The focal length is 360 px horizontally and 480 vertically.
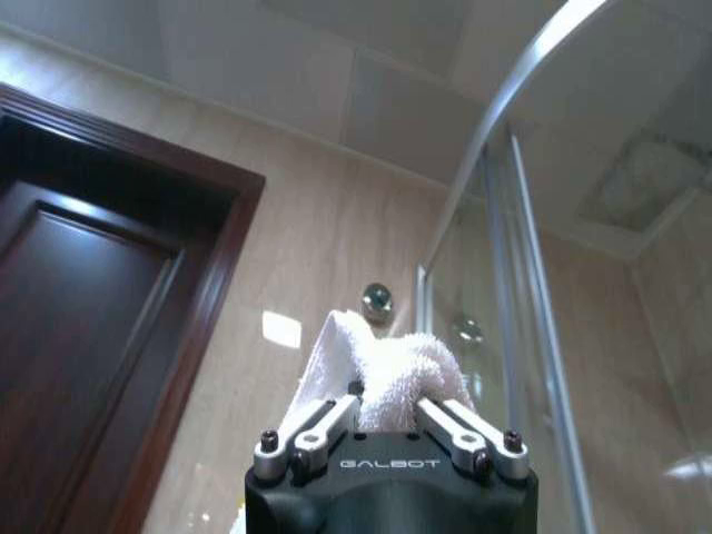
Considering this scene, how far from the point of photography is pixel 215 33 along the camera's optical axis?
112.8 cm

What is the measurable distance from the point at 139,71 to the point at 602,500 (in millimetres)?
1696

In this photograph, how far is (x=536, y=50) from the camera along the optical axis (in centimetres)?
68.2

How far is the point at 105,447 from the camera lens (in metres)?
0.78

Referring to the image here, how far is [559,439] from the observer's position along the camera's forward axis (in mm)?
425

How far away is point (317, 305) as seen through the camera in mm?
971

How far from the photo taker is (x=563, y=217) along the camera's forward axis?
131.8 centimetres

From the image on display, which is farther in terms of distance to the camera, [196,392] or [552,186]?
[552,186]

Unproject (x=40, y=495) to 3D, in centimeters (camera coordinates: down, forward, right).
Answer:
(33.5, 71.4, -63.6)

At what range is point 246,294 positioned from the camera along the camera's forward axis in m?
0.94

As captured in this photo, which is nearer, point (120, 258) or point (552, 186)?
point (120, 258)

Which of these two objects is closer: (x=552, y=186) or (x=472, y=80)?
(x=472, y=80)

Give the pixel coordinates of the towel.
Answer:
(384, 373)

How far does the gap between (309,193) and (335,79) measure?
283 millimetres

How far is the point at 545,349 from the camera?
487mm

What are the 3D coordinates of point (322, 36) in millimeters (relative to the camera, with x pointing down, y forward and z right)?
(-532, 1084, -114)

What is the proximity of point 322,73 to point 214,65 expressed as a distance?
36.4cm

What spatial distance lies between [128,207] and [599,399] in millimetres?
1472
